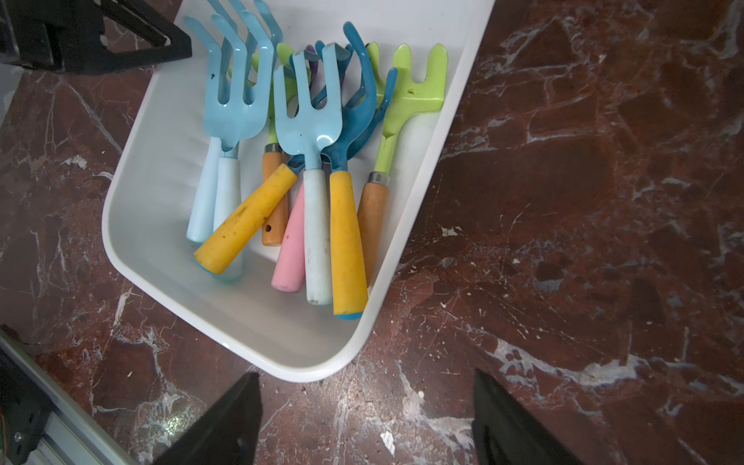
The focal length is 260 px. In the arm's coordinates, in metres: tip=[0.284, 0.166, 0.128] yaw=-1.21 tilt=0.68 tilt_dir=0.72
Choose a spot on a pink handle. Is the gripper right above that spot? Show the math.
Pink handle: at (288, 278)
Spot straight below the gripper: (406, 327)
Gap right in the image ≈ -0.093 m
Gap up in the image ≈ 0.037 m
Image right, in the arm's axes = (cos(yaw), sin(yaw)) = (cos(-1.21), sin(-1.21)) = (0.353, -0.936)
Image up, in the arm's axes = (-sin(yaw), cos(yaw)) = (0.936, 0.353)
Move = gap right * image right + gap up * image up = -0.093 * (0.353, -0.936) + 0.037 * (0.936, 0.353) = (0.002, 0.100) m
New position = tip + move = (0.284, 0.166) + (0.002, 0.100) = (0.286, 0.266) m
Distance to move = sqrt(0.002^2 + 0.100^2) = 0.100 m
Lined up (within 0.02 m)? 0.100 >= 0.02, so no
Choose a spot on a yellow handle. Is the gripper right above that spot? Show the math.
Yellow handle: at (228, 239)
Spot straight below the gripper: (406, 327)
Gap right in the image ≈ -0.132 m
Gap up in the image ≈ 0.065 m
Image right, in the arm's axes = (cos(yaw), sin(yaw)) = (cos(-1.21), sin(-1.21)) = (0.353, -0.936)
Image up, in the arm's axes = (-sin(yaw), cos(yaw)) = (0.936, 0.353)
Move = gap right * image right + gap up * image up = -0.132 * (0.353, -0.936) + 0.065 * (0.936, 0.353) = (0.014, 0.146) m
New position = tip + move = (0.284, 0.166) + (0.014, 0.146) = (0.298, 0.312) m
Distance to move = sqrt(0.014^2 + 0.146^2) = 0.147 m
Lined up (within 0.02 m)? 0.147 >= 0.02, so no
